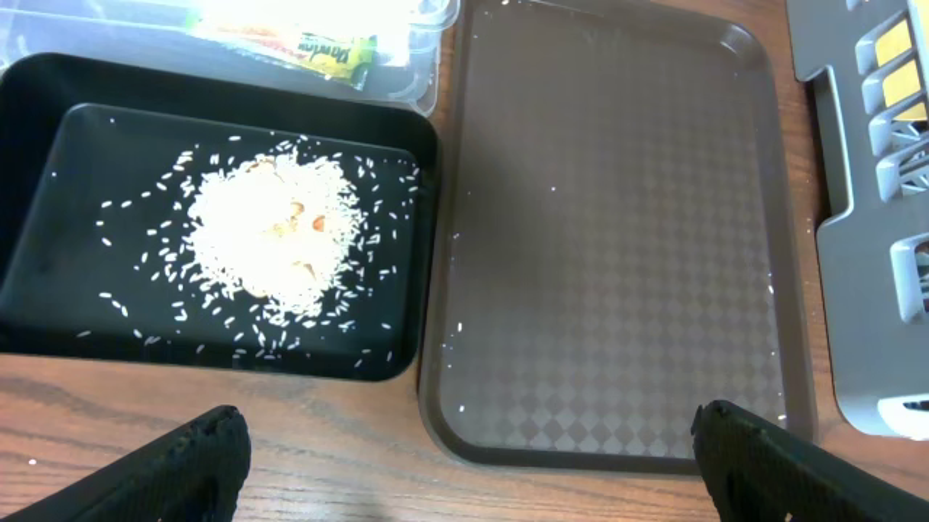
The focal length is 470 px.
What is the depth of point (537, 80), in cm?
40.2
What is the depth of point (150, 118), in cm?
33.4
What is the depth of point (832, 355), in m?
0.38
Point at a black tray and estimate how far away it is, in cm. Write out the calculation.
Position in the image: (102, 121)
Endpoints: (201, 364), (223, 83)
Apparent span = √((223 - 201)² + (364 - 83)²) = 282 px
True span ≈ 18.8 cm
Distance = focal length × true span / apparent span = 470 × 18.8 / 282 = 31.3 cm
